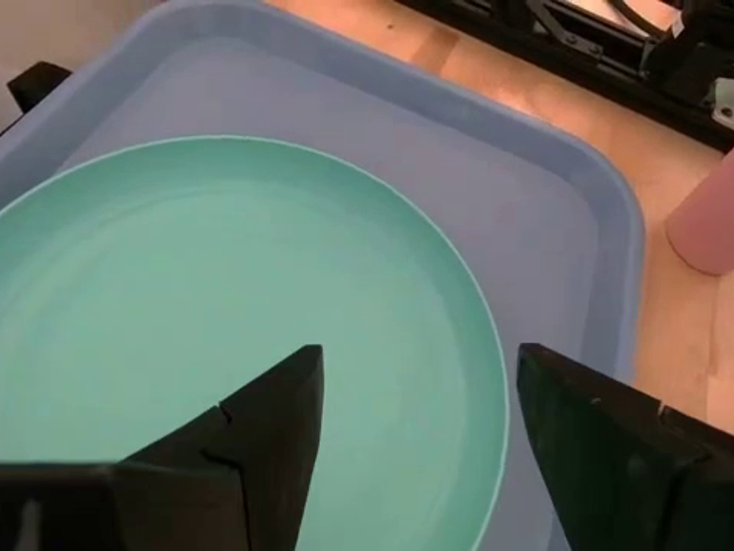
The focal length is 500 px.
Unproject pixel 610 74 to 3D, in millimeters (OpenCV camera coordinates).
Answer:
(193, -159, 388)

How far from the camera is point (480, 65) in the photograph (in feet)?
1.288

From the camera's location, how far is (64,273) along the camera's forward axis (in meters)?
0.248

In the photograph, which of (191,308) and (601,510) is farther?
(191,308)

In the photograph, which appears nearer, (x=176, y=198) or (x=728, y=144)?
(x=176, y=198)

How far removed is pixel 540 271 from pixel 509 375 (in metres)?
0.074

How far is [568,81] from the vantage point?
403 millimetres

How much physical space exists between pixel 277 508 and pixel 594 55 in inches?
16.63

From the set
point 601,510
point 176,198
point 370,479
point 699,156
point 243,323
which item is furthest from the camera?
point 699,156

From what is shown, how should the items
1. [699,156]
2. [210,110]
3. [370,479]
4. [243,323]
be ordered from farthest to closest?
[699,156]
[210,110]
[243,323]
[370,479]

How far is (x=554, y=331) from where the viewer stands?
0.286 meters

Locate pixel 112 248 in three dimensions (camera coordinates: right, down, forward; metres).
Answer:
(-0.134, -0.014, 0.259)

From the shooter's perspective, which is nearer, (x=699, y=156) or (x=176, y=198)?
(x=176, y=198)

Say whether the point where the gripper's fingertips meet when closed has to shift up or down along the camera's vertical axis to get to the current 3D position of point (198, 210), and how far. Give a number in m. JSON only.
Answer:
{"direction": "up", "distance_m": 0.056}

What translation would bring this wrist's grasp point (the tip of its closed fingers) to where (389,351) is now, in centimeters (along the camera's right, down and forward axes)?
(0.0, 2.1, 15.2)

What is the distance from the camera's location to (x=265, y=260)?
0.272m

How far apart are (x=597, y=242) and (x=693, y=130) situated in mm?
162

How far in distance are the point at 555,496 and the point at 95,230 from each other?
0.258m

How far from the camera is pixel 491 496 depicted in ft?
0.686

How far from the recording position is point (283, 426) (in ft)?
0.241

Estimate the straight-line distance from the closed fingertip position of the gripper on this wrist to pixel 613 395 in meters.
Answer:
0.042

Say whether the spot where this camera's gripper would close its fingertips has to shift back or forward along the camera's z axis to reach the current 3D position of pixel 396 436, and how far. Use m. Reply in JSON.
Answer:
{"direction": "forward", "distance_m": 0.131}

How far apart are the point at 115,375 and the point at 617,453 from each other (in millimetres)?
222

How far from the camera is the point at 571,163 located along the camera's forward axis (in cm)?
33.9

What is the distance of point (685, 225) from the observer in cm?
32.5

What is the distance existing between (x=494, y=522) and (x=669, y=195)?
273 millimetres

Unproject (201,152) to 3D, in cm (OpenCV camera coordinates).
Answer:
(-9.2, -6.8, 27.3)
